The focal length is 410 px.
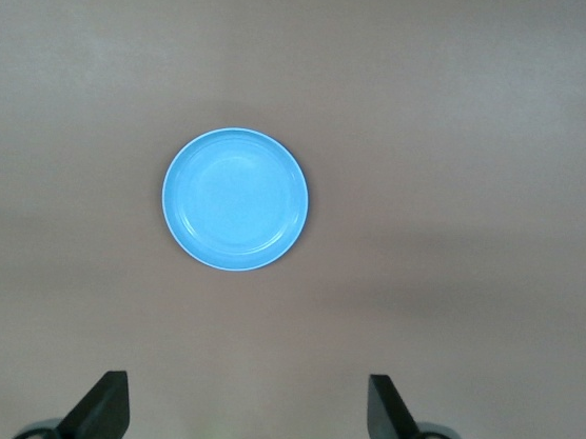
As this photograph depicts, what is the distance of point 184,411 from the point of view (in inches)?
25.63

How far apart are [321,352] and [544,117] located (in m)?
0.47

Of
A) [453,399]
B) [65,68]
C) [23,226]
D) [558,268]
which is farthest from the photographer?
[453,399]

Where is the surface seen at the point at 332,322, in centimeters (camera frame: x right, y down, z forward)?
(6.1, 16.0, 62.7)

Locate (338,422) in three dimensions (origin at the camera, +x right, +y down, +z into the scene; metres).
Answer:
(0.076, 0.339, 0.668)

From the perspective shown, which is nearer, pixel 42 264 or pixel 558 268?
pixel 42 264

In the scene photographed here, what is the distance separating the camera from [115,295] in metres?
0.60

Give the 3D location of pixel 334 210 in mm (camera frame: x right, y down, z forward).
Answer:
(59, -13, 589)

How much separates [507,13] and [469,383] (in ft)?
1.80

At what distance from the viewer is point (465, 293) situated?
2.052 ft

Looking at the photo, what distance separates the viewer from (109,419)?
127 mm

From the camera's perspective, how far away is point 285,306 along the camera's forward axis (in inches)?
24.30

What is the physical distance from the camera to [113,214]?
57.4 cm

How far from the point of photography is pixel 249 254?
0.59 meters

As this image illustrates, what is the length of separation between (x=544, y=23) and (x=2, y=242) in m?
0.81

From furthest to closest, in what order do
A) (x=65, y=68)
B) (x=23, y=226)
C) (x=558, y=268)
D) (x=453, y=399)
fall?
(x=453, y=399)
(x=558, y=268)
(x=23, y=226)
(x=65, y=68)

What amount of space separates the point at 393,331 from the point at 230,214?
31.1cm

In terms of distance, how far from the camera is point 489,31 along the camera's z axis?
0.55 meters

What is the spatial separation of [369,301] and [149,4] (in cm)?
50.9

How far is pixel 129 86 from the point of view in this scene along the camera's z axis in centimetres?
53.8

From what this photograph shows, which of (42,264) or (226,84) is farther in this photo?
(42,264)

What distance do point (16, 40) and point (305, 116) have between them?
388 mm

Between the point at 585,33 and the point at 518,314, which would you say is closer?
the point at 585,33
